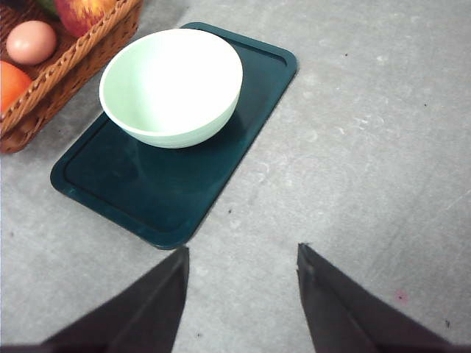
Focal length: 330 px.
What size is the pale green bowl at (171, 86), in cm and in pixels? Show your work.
True size ≈ 13.1 cm
Opposite edges: (104, 72), (237, 100)
Size in the image = √((237 - 104)² + (100 - 72)²) = 136 px
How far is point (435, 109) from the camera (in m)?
0.35
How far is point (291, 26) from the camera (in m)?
0.42
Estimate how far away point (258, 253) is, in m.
0.29
